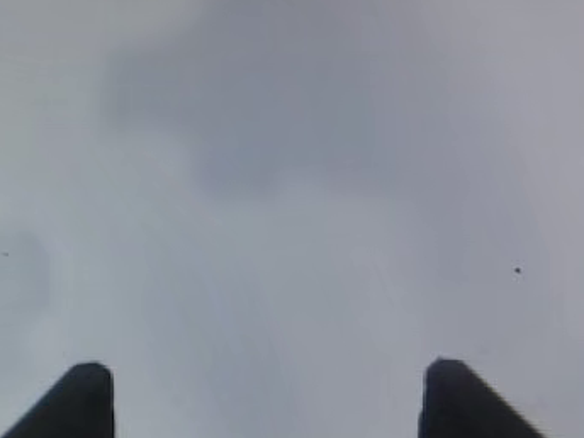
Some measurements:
how far away is the surface at (16, 133) from the camera in this shot
Report lengths in meters. around 0.242 m
How far off is the surface at (17, 348) from whoever took this picture, in meters? around 0.241 m
What depth does the camera see the surface at (90, 223) at, in meters? around 0.245 m
From the camera, how far is the surface at (19, 197), in meters? around 0.242 m
How far does the surface at (280, 240) lie from the point of view of this shot, in meters? around 0.255 m
